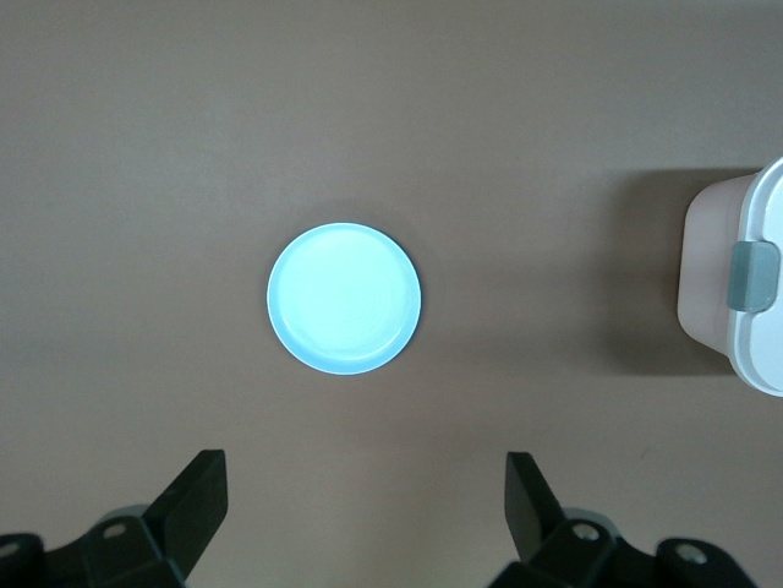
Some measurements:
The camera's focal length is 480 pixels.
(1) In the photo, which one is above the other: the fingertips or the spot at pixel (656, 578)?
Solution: the fingertips
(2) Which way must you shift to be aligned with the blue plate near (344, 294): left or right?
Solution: left
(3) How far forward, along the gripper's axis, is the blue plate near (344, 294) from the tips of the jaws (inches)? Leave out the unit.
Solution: 16.9
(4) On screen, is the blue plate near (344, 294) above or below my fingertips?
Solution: above
